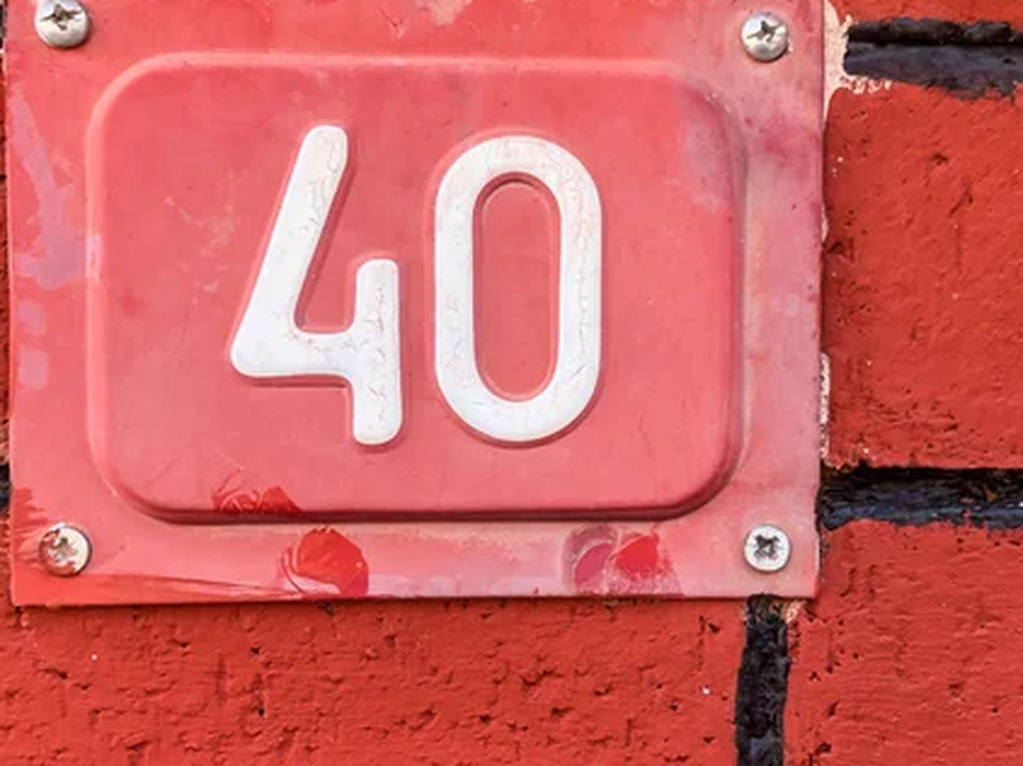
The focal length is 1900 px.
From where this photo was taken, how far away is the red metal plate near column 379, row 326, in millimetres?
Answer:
Maybe 337 millimetres.
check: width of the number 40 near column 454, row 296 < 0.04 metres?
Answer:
No.
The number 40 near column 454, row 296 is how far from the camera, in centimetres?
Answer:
Roughly 33.8 centimetres from the viewpoint.
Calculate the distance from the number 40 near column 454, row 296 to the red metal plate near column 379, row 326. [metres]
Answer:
About 0.014 metres, straight-line.
